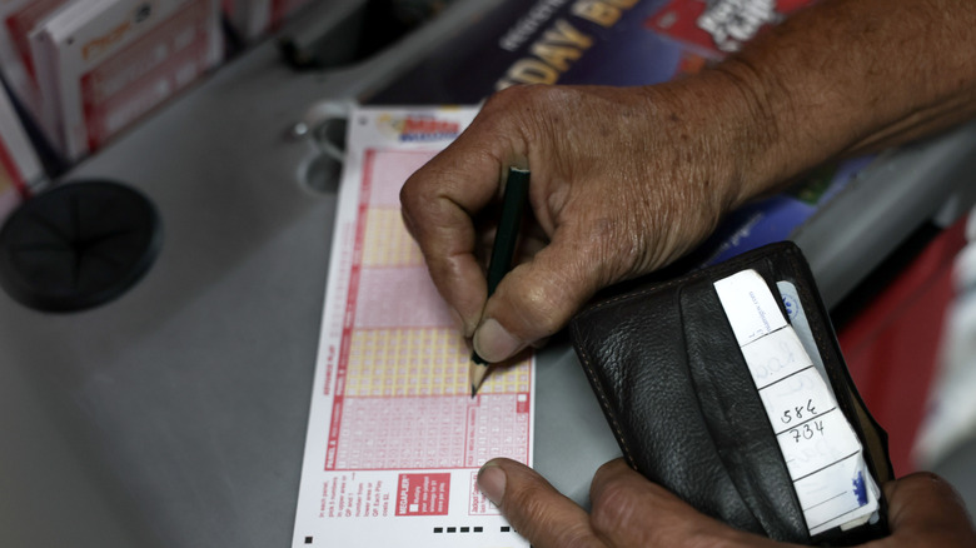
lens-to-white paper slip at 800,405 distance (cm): 45.4
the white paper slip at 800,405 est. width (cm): 2.2
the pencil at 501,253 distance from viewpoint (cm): 49.6
